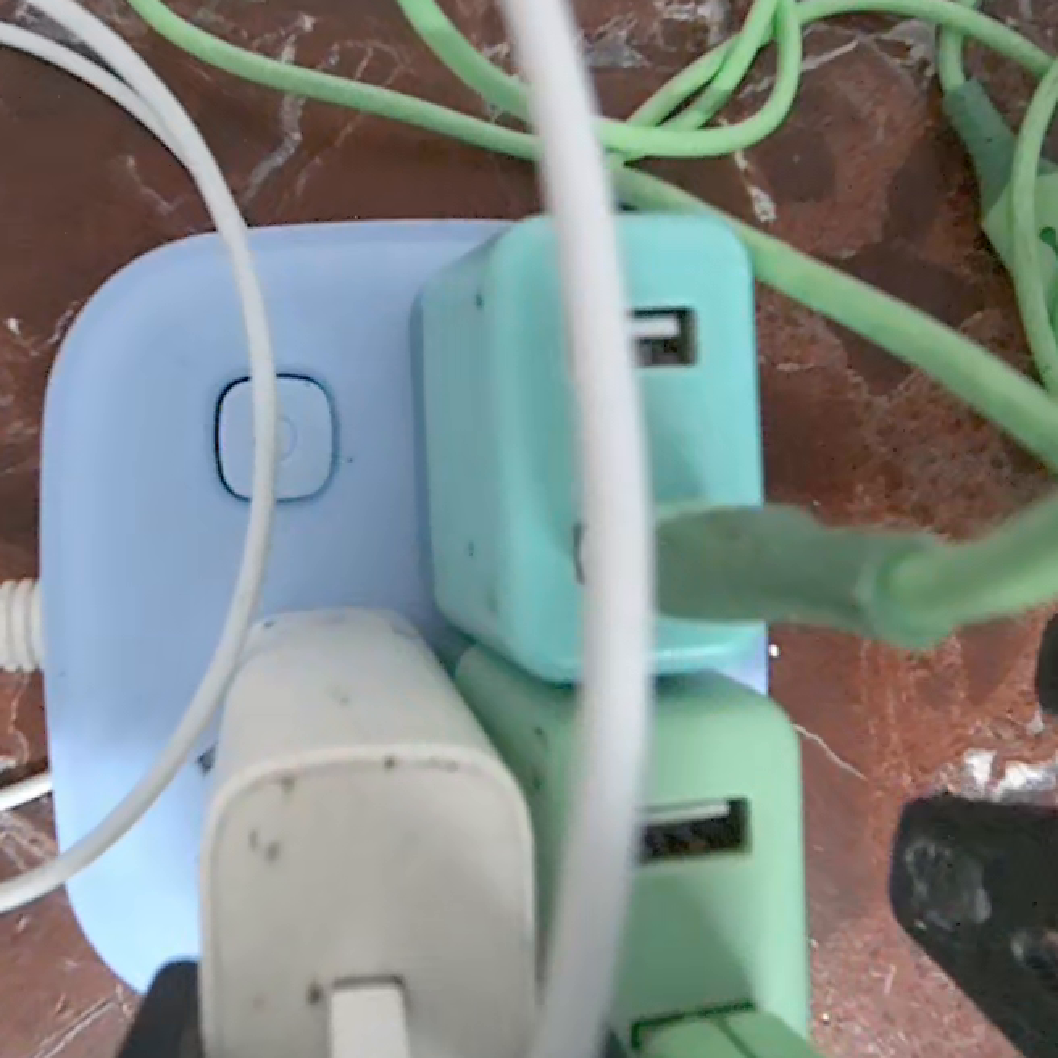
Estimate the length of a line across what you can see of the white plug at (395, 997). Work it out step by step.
Physical size ~ 2.4 cm
Endpoints: (199, 997), (539, 997)
Size in the image = 539 - 199 = 340 px
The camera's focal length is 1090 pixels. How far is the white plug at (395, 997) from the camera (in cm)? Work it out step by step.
Distance from the camera = focal length * physical size / size in the image = 1090 * 2.4 / 340 = 7.7 cm
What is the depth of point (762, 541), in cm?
8.4
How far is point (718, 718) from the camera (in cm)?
10.2
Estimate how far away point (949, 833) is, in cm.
11.8
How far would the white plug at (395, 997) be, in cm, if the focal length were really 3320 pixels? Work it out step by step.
Distance from the camera = focal length * physical size / size in the image = 3320 * 2.4 / 340 = 23.4 cm
